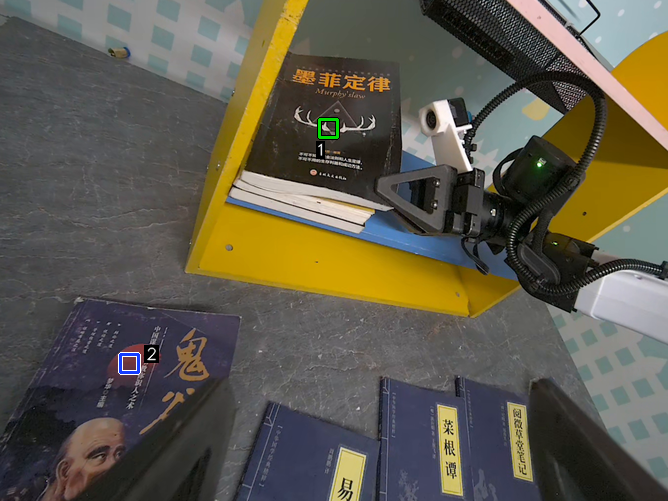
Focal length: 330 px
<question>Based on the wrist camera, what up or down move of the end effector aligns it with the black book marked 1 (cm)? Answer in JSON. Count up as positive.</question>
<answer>{"up_cm": 0.6}</answer>
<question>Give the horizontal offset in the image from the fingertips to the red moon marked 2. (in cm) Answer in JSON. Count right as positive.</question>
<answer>{"right_cm": -22.4}</answer>
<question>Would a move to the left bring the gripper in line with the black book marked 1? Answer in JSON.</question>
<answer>{"estimate": true}</answer>
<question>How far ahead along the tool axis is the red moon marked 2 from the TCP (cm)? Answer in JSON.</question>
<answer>{"estimate_cm": 15.3}</answer>
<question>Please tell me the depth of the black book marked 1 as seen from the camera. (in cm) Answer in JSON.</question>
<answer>{"estimate_cm": 33.6}</answer>
